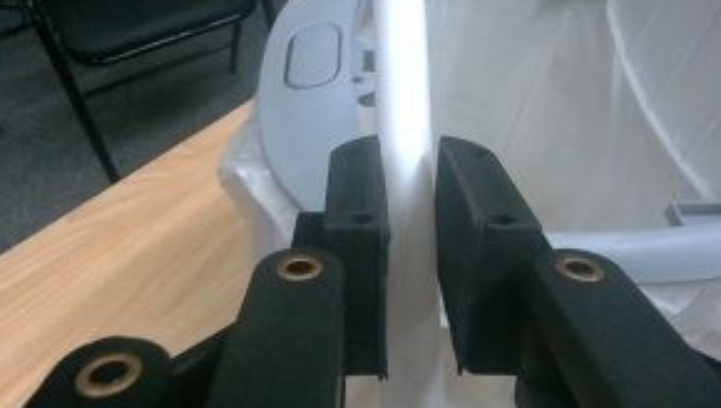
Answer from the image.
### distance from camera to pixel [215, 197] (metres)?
approx. 0.482 m

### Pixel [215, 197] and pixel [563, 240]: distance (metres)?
approx. 0.378 m

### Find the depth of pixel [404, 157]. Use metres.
approx. 0.109 m

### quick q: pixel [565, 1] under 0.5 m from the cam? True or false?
true

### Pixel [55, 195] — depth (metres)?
approx. 1.261 m

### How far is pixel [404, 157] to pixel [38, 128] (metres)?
approx. 1.556 m

